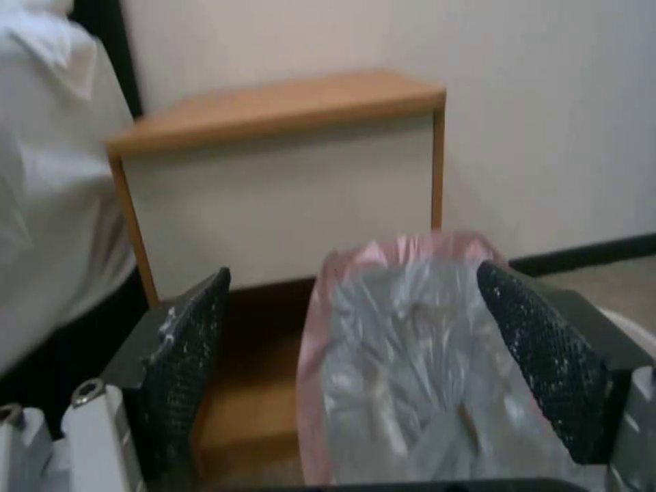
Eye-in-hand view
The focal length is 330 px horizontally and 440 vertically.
Is point (x=18, y=80) nearer to the camera than point (x=585, y=255), or the other way round? -> point (x=18, y=80)
Let me know the depth of point (x=247, y=173). -> around 40.3 centimetres
Distance from point (x=585, y=255) to point (x=247, y=173)? -> around 92.9 centimetres
Out of point (x=268, y=108) and point (x=482, y=171), which is closer in? -> point (x=268, y=108)
What distance separates point (x=465, y=149) from point (x=482, y=171)? -> around 6.5 centimetres
More than 100 centimetres between the camera and point (x=395, y=38)? -> nope
